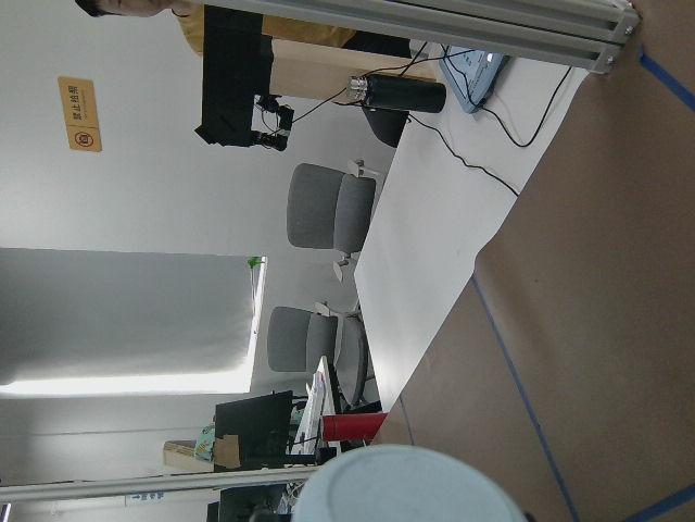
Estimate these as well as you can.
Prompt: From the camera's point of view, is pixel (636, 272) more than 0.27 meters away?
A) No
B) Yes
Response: B)

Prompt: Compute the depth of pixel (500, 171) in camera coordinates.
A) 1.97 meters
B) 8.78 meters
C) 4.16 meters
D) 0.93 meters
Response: D)

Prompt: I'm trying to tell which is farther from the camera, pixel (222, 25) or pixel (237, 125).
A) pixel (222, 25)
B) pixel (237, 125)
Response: B)

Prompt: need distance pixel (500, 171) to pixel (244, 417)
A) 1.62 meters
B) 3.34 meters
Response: A)

